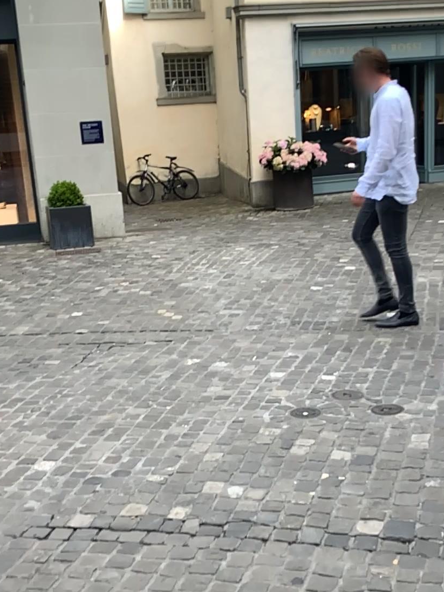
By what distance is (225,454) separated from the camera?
159 inches

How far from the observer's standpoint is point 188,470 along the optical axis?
3904mm

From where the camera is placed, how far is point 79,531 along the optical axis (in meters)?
3.41

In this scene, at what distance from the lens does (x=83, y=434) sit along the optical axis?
173 inches

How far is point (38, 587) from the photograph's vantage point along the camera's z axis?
3007 millimetres

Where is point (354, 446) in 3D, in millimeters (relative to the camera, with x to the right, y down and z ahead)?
(624, 713, 4007)

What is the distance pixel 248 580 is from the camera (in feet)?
9.77

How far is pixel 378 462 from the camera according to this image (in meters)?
3.81

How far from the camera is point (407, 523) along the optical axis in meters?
3.28

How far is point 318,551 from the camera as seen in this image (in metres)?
3.14
